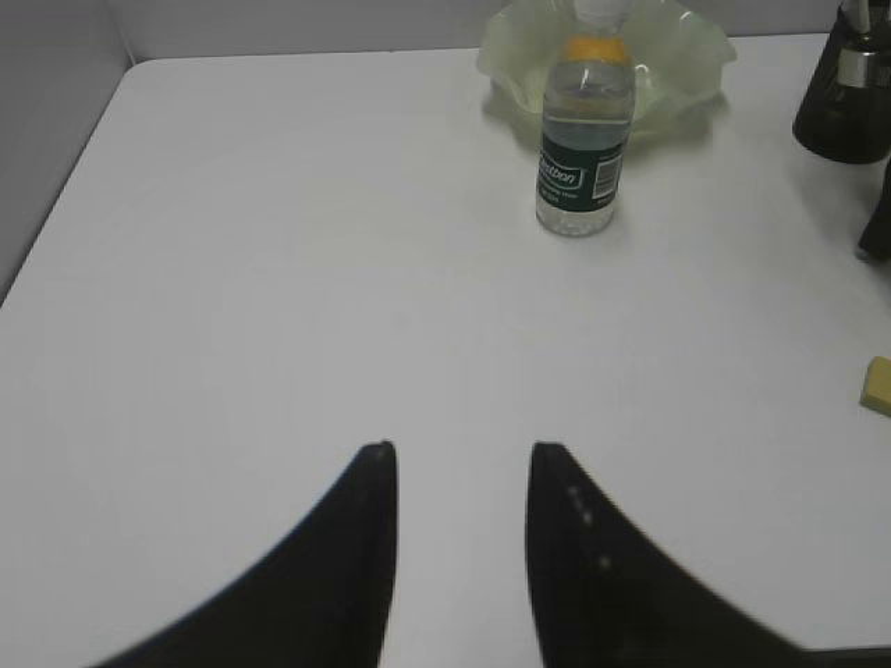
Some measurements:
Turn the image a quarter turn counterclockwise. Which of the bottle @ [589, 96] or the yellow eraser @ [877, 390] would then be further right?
the yellow eraser

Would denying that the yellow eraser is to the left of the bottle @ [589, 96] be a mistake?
no

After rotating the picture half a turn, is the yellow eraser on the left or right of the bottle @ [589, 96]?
left

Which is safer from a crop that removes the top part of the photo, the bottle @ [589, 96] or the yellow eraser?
the yellow eraser

